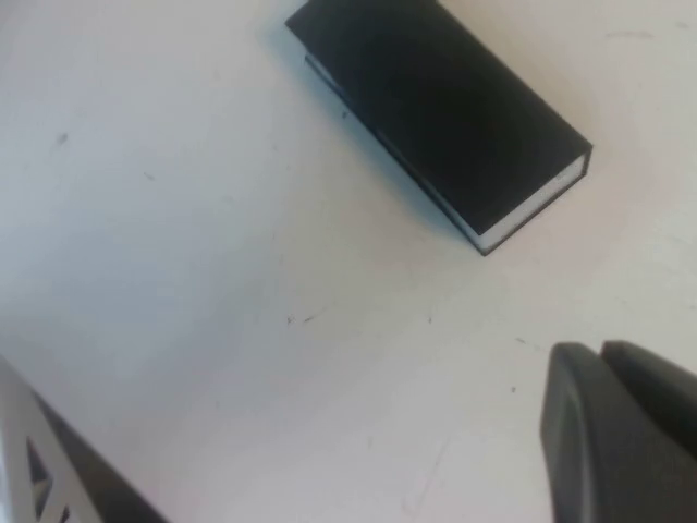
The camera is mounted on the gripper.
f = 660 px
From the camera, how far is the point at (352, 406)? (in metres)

Around 0.351 meters.

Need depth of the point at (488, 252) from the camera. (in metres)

0.349 meters.

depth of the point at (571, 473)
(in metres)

Roughly 0.103 meters from the viewpoint.

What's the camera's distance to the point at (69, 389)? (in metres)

Its depth is about 0.399 meters.

